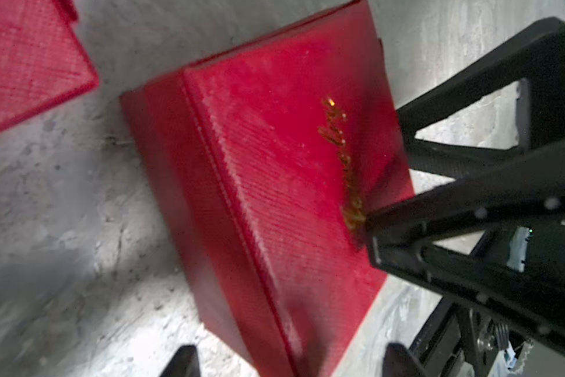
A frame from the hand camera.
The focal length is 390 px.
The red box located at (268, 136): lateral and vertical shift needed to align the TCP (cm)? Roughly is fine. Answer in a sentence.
In the wrist camera view, aligning the jaws with the red box located at (268, 136) takes a move of 1 cm to the left and 4 cm up.

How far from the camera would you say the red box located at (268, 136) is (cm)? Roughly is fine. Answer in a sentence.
From where the picture was taken, the red box located at (268, 136) is about 10 cm away.

